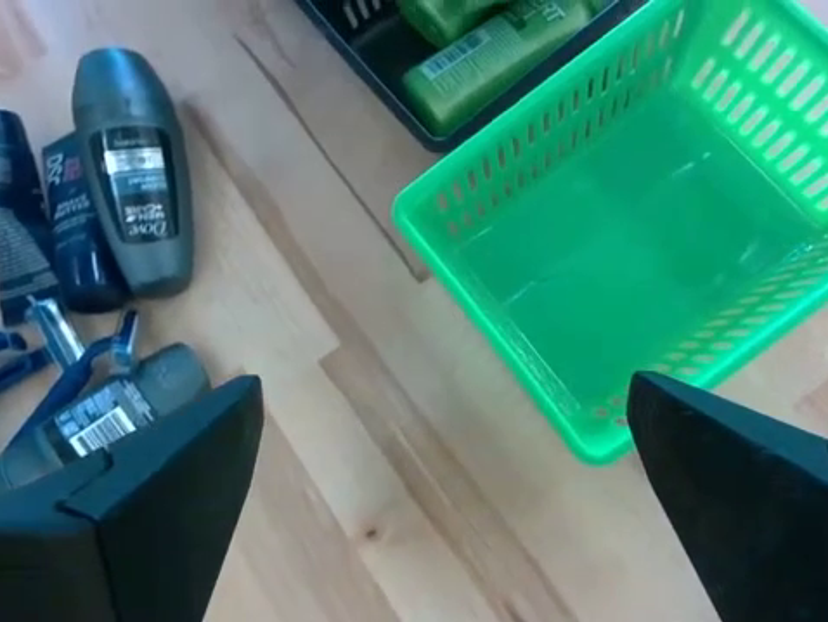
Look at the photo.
Q: Please determine the vector pointing from the gripper's fingertips to the label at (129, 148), with components in cm along the camera axes (x right, y forward, z up).
A: (-13.6, 14.3, 9.2)
